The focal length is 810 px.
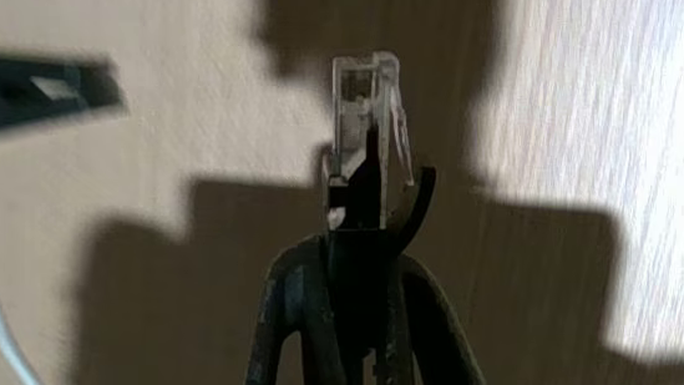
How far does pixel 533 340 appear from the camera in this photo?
220 mm

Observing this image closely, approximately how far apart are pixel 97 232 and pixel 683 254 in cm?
17.4

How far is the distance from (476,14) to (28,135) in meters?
0.149

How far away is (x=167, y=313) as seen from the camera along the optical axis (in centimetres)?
25.8

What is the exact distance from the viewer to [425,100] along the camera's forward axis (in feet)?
0.733

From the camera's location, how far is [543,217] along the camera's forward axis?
0.217 metres

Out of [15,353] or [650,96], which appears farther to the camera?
[15,353]

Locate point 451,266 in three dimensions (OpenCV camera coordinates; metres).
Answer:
(0.030, 0.021, 0.226)

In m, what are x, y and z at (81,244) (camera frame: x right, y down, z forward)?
(-0.088, 0.018, 0.266)

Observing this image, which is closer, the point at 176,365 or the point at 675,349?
the point at 675,349

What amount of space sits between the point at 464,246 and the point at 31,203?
147 mm

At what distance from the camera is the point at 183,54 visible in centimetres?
24.5

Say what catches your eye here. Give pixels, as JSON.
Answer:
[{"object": "ethernet cable", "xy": [366, 122]}]

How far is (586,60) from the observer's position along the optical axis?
21.0cm

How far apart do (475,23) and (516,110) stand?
25mm

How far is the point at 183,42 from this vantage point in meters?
0.245

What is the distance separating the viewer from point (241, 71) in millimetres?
240
